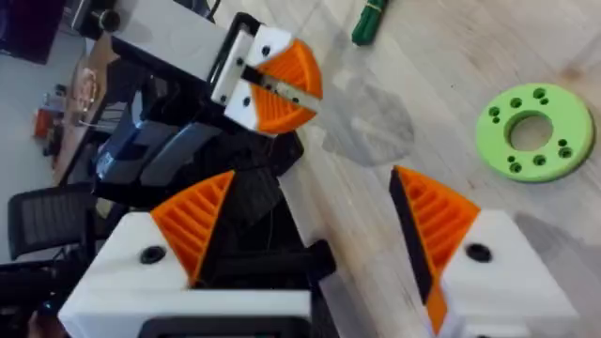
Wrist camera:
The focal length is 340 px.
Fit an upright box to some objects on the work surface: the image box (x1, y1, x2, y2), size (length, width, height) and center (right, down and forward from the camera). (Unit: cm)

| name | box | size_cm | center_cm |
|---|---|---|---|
| green plastic ring | [476, 84, 594, 182] | [8.7, 8.6, 2.1] | [21.1, -3.2, 31.0] |

